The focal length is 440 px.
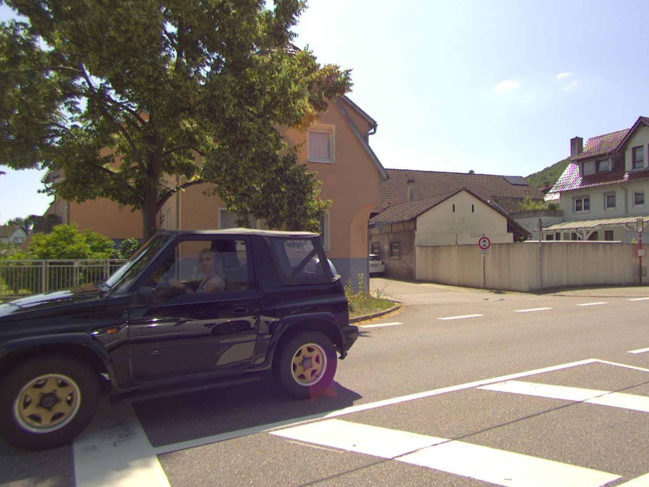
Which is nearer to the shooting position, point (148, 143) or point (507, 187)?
point (148, 143)

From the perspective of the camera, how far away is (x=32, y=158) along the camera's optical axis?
31.3 feet

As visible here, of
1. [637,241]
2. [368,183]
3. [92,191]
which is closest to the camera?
[92,191]

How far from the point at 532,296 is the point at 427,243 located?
34.7ft

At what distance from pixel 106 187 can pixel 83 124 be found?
2.18 meters

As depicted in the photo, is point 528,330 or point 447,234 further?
point 447,234

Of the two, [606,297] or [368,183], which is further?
[368,183]

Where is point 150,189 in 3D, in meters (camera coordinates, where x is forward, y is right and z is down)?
(9.79, -3.85, -1.15)

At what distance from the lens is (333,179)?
1702 centimetres

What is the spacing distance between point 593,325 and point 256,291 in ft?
24.5

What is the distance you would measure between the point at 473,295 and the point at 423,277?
32.8ft

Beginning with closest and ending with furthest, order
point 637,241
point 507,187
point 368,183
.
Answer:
point 368,183 < point 637,241 < point 507,187

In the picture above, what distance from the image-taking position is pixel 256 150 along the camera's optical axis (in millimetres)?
8994

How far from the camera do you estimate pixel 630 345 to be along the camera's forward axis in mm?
6702

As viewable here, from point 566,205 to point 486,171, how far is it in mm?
12693

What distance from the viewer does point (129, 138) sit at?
982cm

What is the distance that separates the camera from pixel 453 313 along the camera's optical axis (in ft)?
35.1

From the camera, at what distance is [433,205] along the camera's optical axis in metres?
27.3

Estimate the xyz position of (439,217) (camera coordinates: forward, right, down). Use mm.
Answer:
(27372, 7228, -1591)

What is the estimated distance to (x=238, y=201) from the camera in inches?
438

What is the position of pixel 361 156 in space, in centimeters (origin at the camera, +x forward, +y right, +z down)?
(1732, 146, -331)

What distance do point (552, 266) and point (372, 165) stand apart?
9.26 metres

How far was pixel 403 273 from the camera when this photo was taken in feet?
92.3
